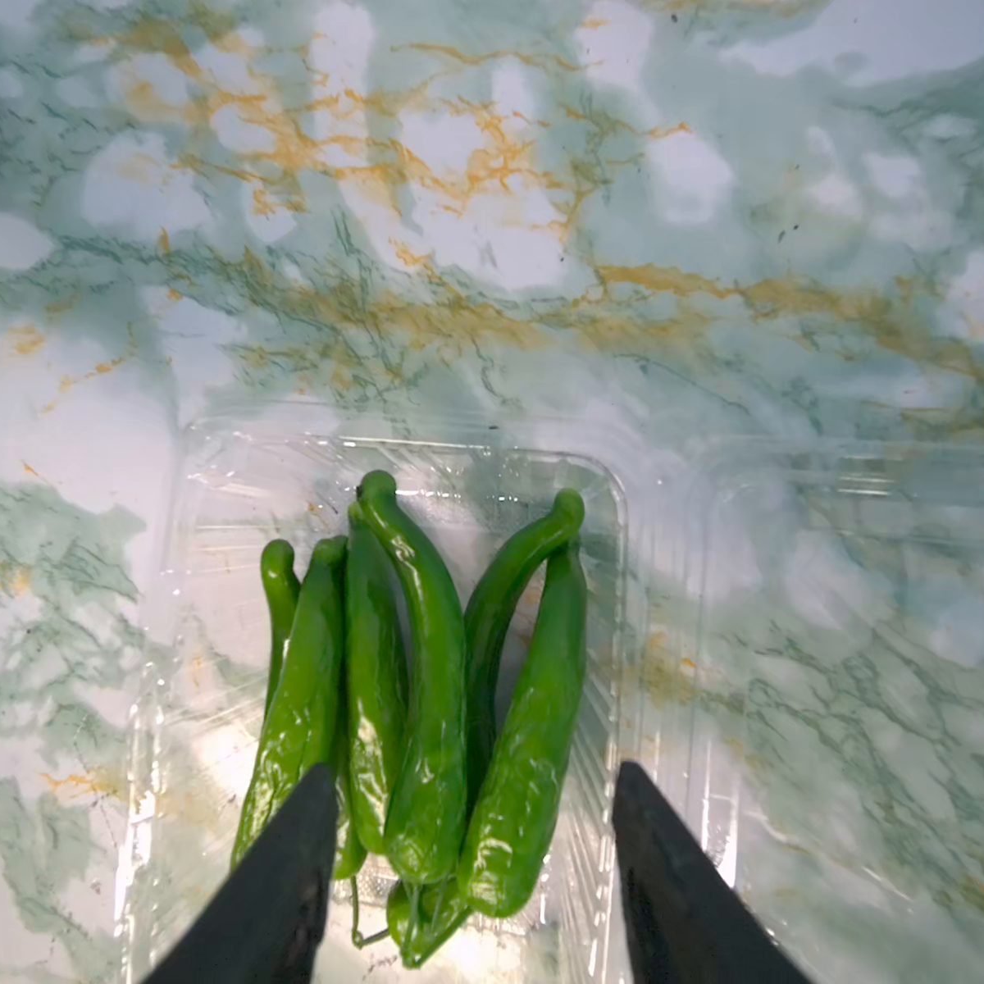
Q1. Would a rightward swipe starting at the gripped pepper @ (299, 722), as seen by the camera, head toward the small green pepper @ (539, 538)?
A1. yes

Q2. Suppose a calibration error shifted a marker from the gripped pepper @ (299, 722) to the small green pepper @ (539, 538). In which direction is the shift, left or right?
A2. right

